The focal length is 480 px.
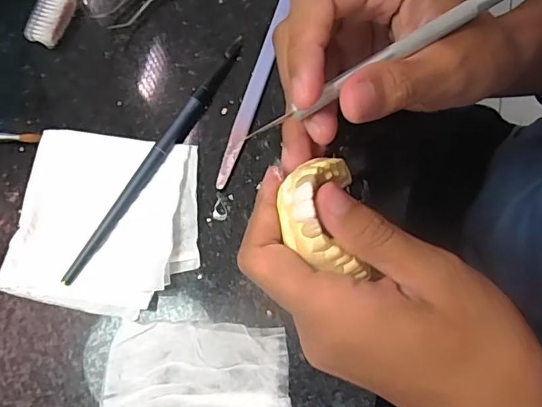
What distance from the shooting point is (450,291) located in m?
0.179

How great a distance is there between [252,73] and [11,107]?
145mm

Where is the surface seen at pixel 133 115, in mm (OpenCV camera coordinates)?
(-80, -52, 284)

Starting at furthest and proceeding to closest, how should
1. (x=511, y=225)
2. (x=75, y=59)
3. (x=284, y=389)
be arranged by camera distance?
(x=511, y=225), (x=75, y=59), (x=284, y=389)

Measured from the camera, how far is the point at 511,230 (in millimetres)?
418

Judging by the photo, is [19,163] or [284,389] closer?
[284,389]

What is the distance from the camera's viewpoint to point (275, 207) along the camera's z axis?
20.1 cm

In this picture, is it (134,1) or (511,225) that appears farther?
(511,225)

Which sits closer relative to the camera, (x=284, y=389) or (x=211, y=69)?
(x=284, y=389)

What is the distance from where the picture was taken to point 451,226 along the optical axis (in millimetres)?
448

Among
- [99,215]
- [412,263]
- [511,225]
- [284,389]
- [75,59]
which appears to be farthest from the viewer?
[511,225]

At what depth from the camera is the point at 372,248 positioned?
0.187 m

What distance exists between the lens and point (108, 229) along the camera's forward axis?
0.260 m

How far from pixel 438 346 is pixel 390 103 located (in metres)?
0.091

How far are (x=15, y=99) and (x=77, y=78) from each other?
3.8 centimetres

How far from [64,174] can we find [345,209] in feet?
0.540

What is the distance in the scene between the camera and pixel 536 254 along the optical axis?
1.293 ft

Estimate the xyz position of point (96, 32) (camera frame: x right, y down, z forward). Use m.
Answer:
(-0.110, -0.108, 0.304)

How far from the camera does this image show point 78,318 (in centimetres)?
25.3

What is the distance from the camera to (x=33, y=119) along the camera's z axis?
28.7cm

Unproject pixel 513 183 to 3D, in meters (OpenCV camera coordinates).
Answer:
(0.221, -0.019, 0.430)

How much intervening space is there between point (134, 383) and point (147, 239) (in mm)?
70

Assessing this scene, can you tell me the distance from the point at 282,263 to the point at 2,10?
0.260 metres
